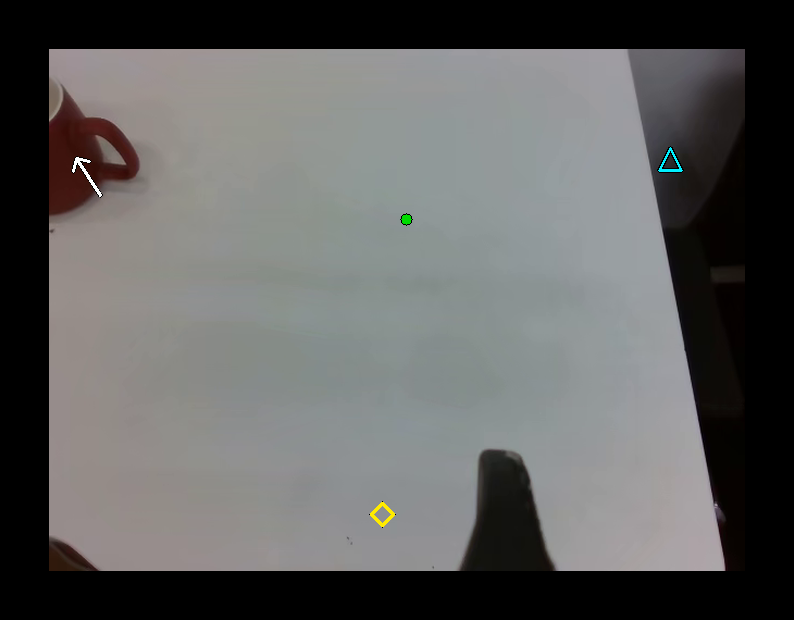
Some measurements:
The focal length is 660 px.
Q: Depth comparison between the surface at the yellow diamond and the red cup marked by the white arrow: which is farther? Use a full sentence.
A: Of the surface at the yellow diamond and the red cup marked by the white arrow, the camera is farther from the red cup marked by the white arrow.
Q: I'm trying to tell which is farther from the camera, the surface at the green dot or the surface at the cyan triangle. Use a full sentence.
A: Of the two, the surface at the green dot and the surface at the cyan triangle, the farther is the surface at the cyan triangle.
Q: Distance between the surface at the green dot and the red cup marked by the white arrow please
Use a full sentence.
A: The straight-line distance between the surface at the green dot and the red cup marked by the white arrow is 26.6 centimeters.
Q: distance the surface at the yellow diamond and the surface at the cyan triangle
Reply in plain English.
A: Straight-line distance, the surface at the yellow diamond to the surface at the cyan triangle: 79.4 centimeters.
